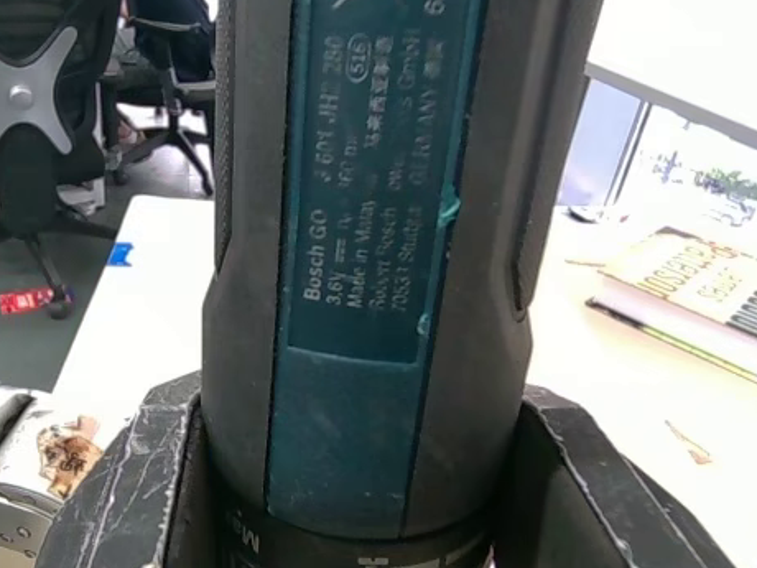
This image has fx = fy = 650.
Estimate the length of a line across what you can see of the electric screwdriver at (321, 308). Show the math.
Actual size ≈ 3.2 cm
Opposite edges: (206, 303), (527, 317)
Apparent size = √((527 − 206)² + (317 − 303)²) = 321 px
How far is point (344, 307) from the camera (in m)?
0.061
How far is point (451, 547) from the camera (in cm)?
7.3
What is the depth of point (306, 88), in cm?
5.7
